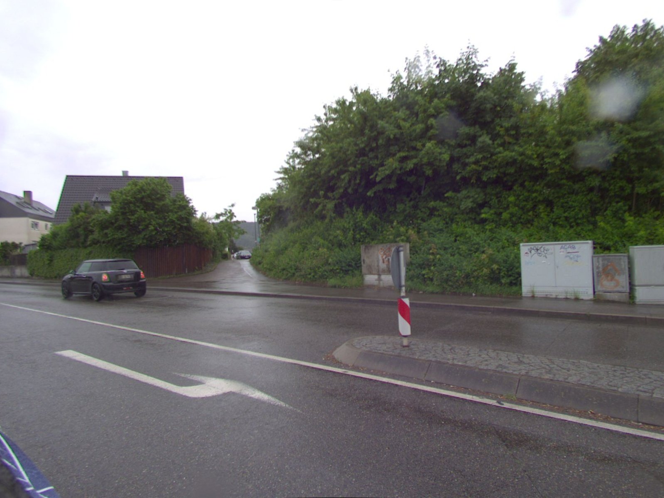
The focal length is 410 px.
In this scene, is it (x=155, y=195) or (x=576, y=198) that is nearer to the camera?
(x=576, y=198)

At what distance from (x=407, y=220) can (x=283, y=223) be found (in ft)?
54.4

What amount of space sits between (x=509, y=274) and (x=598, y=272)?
2.40 meters

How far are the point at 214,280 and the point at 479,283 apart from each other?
1377 centimetres

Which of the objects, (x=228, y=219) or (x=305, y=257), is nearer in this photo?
(x=305, y=257)

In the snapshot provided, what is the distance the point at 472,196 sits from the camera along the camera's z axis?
1531cm

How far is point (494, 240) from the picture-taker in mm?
14478

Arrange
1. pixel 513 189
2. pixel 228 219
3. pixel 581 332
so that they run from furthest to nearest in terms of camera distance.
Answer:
1. pixel 228 219
2. pixel 513 189
3. pixel 581 332

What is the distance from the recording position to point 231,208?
157 feet

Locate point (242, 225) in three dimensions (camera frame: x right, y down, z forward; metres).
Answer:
(-10.26, -2.66, 47.60)

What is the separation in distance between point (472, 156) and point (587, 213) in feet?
14.1

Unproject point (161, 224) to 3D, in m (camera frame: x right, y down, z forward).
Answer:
(-9.21, -1.30, 22.59)

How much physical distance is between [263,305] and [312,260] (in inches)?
237

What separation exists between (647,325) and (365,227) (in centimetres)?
1033

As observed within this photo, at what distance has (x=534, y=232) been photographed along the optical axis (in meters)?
14.3

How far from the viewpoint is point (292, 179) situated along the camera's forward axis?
22.8 metres

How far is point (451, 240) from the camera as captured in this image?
47.2ft

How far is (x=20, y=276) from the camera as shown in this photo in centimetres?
3139

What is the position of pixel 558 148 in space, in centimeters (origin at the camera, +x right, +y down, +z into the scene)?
(768, -331, 1386)

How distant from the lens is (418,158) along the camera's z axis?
52.1 feet

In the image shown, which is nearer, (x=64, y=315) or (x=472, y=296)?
(x=64, y=315)

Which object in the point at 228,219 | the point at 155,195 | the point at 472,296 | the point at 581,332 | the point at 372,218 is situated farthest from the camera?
the point at 228,219

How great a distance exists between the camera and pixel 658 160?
511 inches
